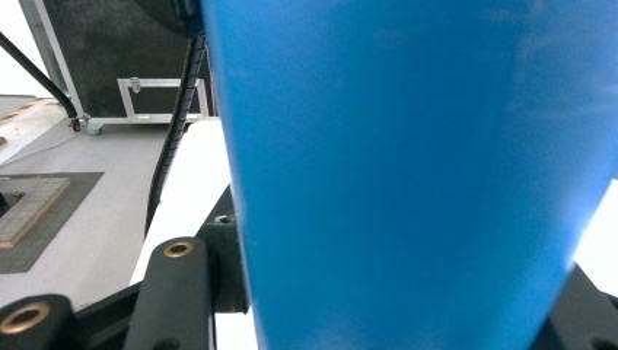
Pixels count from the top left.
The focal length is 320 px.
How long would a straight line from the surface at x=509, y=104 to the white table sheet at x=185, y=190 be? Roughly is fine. Roughly 35 centimetres
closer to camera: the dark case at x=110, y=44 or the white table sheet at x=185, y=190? The white table sheet
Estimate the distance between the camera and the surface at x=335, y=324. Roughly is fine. Roughly 6 centimetres
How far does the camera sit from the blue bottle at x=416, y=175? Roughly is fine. Roughly 5 centimetres
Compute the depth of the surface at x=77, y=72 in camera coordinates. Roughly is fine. Roughly 173 centimetres
